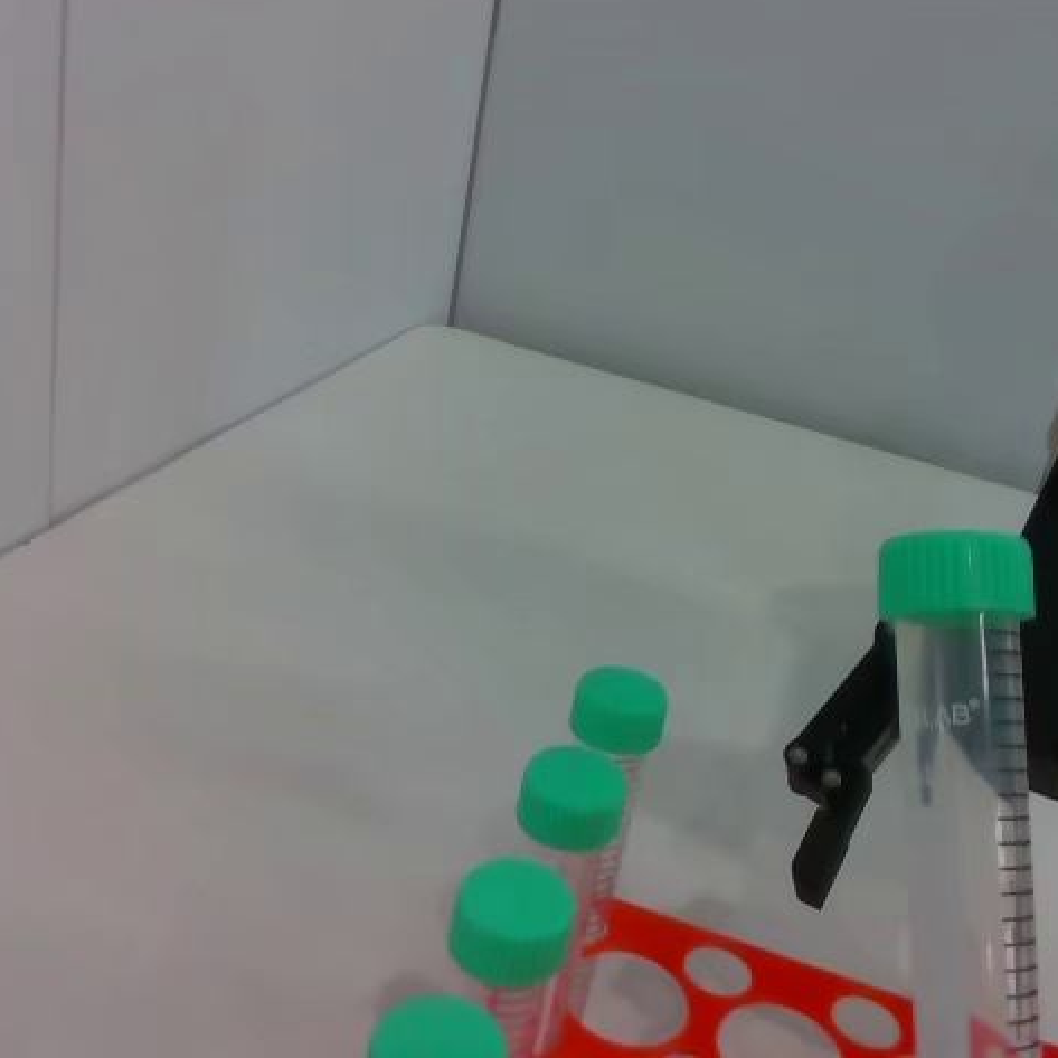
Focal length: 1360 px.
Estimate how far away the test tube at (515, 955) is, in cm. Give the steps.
Real span: about 1.9 cm
Edges: (450, 934), (558, 970)
Apparent span = sqrt((558 - 450)^2 + (970 - 934)^2) = 114 px
Depth = focal length * real span / apparent span = 1360 * 1.9 / 114 = 22.7 cm
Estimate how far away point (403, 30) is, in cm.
66.6
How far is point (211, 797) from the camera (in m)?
0.41
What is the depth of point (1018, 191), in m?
0.74
